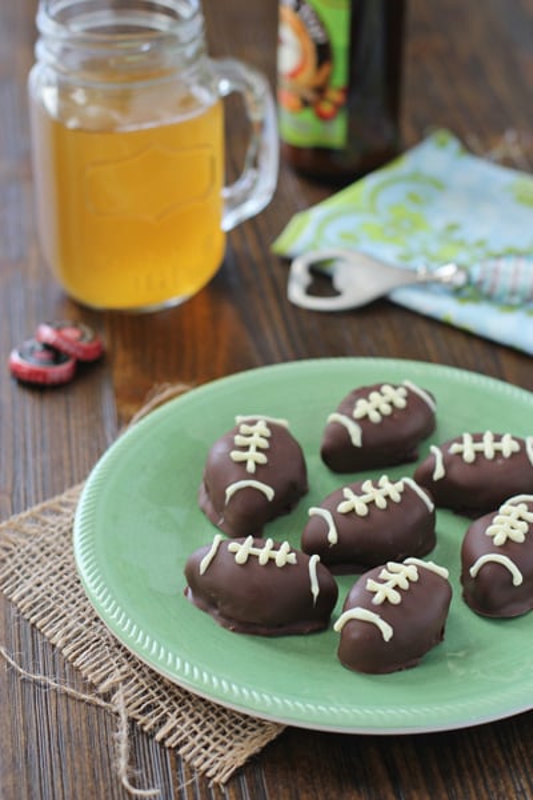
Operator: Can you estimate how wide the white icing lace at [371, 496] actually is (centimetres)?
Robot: 1.0 cm
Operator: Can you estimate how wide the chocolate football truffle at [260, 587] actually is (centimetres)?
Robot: 5.1 cm
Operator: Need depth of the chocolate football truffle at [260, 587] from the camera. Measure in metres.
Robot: 0.580 m
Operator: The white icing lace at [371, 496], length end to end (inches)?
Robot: 1.0 in
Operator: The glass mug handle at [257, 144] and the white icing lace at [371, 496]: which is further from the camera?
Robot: the glass mug handle
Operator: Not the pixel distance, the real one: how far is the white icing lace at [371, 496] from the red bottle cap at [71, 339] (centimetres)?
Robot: 19.1 cm
